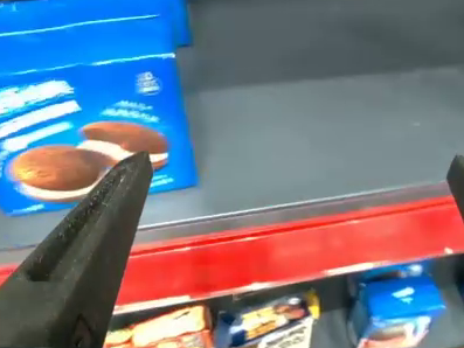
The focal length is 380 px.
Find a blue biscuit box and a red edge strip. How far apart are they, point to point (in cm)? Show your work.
Blue biscuit box: pixel (40, 79), depth ≈ 16.5 cm
Red edge strip: pixel (198, 266), depth ≈ 21.9 cm
Difference across the image ≈ 10.9 cm
Depth difference = 21.9 - 16.5 = 5.4 cm
Straight-line distance = √(difference across the image² + depth difference²) = √(10.9² + 5.4²) = 12.2 cm
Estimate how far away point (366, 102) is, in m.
0.289
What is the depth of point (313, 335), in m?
0.579
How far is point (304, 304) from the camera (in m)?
0.454
